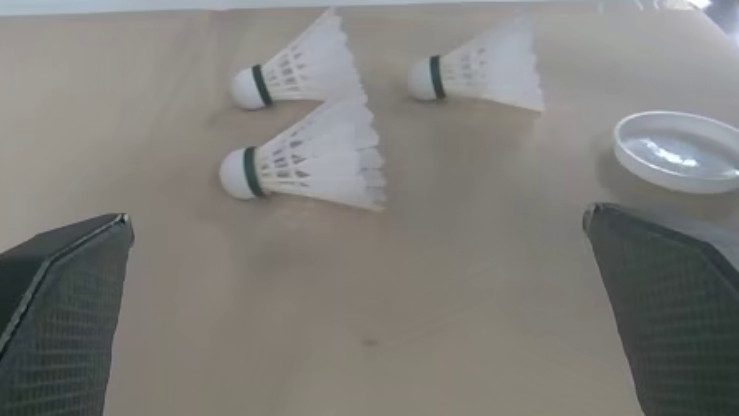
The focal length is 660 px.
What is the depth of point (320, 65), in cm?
39.3
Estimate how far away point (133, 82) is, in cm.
45.2
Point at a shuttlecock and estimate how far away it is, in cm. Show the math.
Position in the image: (313, 69)
Opposite edges: (231, 86), (351, 50)
Span in the image = √((351 − 231)² + (86 − 50)²) = 125 px
True span ≈ 7.6 cm
Depth = focal length × true span / span in the image = 660 × 7.6 / 125 = 40.1 cm
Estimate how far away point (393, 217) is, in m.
0.319
